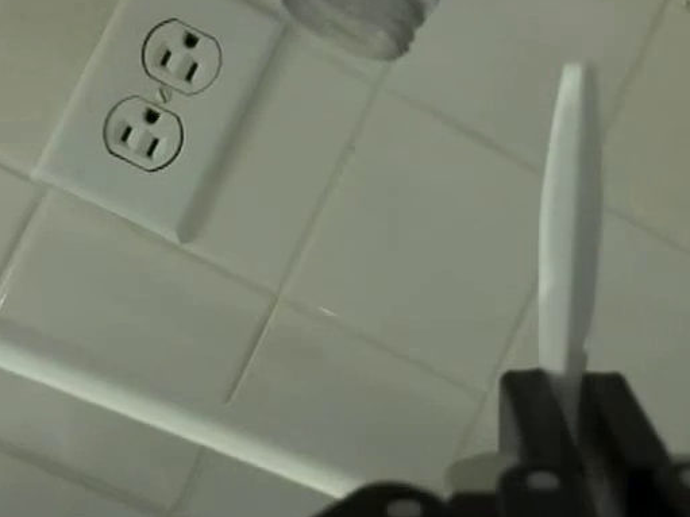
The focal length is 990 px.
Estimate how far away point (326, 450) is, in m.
0.458
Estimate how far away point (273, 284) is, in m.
0.452
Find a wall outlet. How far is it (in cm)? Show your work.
Position in the image: (187, 43)
Edge pixels: (87, 62), (232, 129)
Size in pixels = √((232 − 87)² + (129 − 62)²) = 160 px
Physical size ≈ 6.8 cm
Depth = focal length × physical size ÷ size in pixels = 990 × 6.8 ÷ 160 = 42.1 cm
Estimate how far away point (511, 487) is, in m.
0.126
